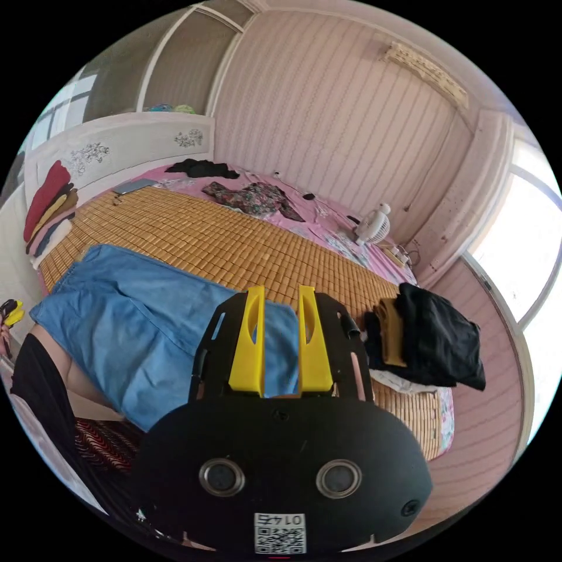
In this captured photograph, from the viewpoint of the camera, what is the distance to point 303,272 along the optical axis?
59.5 centimetres

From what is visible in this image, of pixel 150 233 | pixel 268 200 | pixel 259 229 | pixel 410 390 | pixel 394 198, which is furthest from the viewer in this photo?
pixel 394 198

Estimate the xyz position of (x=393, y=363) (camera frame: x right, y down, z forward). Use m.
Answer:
(0.271, 0.185, 0.315)

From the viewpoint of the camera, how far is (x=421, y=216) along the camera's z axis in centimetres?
140.5

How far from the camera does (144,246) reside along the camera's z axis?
44.1 cm

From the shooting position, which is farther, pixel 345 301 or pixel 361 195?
pixel 361 195

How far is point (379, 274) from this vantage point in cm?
80.9

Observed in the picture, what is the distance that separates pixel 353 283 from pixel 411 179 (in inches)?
65.96

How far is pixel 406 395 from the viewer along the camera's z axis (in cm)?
35.0

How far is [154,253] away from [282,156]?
167.1 cm

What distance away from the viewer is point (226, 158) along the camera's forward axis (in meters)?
1.526

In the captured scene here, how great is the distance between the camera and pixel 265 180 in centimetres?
137.4

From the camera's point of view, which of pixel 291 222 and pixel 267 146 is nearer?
pixel 291 222

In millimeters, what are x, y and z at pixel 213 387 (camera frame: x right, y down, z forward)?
(-27, 41, 56)

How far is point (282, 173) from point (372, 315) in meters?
1.727

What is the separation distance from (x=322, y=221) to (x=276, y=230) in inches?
17.28

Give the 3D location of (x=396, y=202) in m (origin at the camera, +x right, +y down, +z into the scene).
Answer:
(1.295, -0.933, 1.420)

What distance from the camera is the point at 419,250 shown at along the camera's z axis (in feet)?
4.772

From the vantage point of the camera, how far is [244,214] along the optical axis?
0.775 meters

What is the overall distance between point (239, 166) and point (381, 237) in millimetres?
1692

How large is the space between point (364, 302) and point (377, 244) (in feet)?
2.415

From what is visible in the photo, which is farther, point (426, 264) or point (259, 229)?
point (426, 264)

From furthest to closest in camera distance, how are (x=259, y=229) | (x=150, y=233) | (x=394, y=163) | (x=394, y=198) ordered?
(x=394, y=198)
(x=394, y=163)
(x=259, y=229)
(x=150, y=233)
